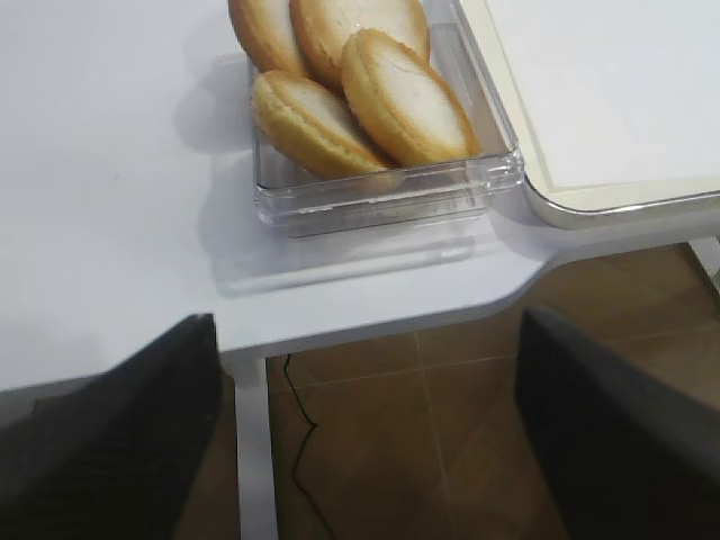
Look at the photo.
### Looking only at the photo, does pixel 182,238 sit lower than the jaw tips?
no

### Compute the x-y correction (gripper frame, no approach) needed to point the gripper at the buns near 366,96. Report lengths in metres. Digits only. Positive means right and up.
0.003, 0.038

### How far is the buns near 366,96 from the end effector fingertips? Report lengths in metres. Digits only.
0.188

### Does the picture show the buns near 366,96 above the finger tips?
yes

